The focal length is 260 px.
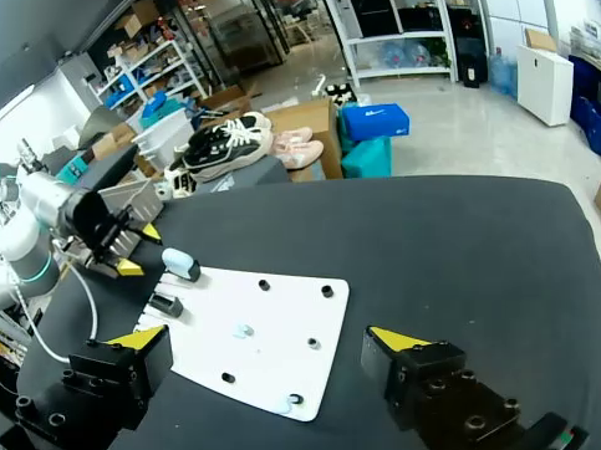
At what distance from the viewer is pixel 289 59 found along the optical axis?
183.57 inches

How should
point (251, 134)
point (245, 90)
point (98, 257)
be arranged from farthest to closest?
point (245, 90)
point (251, 134)
point (98, 257)

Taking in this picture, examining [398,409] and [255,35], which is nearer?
[398,409]

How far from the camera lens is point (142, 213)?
0.511m

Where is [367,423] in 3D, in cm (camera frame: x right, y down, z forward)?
(6.8, 17.8, 18.3)

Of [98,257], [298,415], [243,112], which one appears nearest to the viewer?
[298,415]

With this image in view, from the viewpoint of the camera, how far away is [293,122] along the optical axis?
120.5cm

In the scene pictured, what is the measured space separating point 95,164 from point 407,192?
2069 mm

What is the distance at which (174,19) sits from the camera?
224.9 centimetres

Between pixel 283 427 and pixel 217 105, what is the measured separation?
303.3 cm

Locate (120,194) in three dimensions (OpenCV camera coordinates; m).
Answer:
(-0.502, -0.091, 0.608)

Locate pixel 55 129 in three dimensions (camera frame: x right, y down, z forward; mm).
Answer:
(-4136, -1742, 2809)

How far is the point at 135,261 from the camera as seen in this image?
457mm

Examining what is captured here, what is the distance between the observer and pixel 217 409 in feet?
0.739

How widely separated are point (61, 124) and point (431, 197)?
5316 mm

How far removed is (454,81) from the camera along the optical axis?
7.252ft

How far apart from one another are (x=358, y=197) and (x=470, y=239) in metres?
0.175

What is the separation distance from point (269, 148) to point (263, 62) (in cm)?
476.4

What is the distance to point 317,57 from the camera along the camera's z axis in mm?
4060

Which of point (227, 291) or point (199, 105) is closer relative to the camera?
point (227, 291)

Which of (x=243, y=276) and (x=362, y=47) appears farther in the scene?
(x=362, y=47)

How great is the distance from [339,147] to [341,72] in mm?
2564

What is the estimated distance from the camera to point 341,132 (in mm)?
1320
